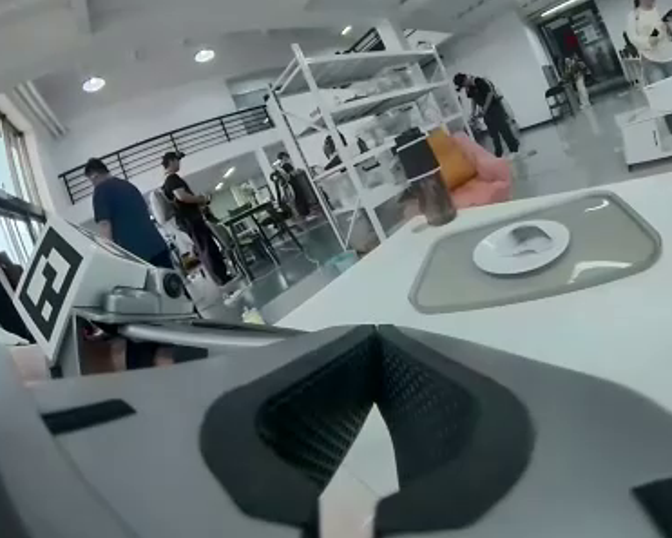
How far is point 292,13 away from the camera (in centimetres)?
212.7

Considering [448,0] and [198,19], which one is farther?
[448,0]

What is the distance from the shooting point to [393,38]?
2.77 meters

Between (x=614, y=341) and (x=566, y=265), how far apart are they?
144 millimetres

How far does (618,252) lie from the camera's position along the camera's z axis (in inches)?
9.78

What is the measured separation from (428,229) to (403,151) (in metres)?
0.22

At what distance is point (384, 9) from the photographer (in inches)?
102.74

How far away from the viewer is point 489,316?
328 mm

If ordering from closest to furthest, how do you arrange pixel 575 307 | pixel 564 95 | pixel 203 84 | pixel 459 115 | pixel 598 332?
1. pixel 598 332
2. pixel 575 307
3. pixel 459 115
4. pixel 564 95
5. pixel 203 84

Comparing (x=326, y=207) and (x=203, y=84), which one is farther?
(x=203, y=84)

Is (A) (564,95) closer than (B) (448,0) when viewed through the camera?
No

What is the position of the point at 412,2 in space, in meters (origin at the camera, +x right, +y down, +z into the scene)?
(0.985, -3.741, 2.596)

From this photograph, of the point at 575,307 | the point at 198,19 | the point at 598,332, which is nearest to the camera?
the point at 598,332

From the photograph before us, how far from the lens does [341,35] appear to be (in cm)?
560.6

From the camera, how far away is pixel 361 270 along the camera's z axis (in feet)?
2.22

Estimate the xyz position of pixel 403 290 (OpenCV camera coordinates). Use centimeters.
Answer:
(12.0, 4.2, 49.8)

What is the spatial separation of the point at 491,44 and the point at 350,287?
616.5 cm

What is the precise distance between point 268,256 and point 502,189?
3.38 m

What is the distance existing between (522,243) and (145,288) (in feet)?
1.57

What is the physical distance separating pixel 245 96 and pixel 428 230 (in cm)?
924.6

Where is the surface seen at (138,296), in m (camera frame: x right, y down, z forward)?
(-0.137, 0.025, 0.180)

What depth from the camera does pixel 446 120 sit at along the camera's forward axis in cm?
248.6

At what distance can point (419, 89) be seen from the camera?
90.43 inches
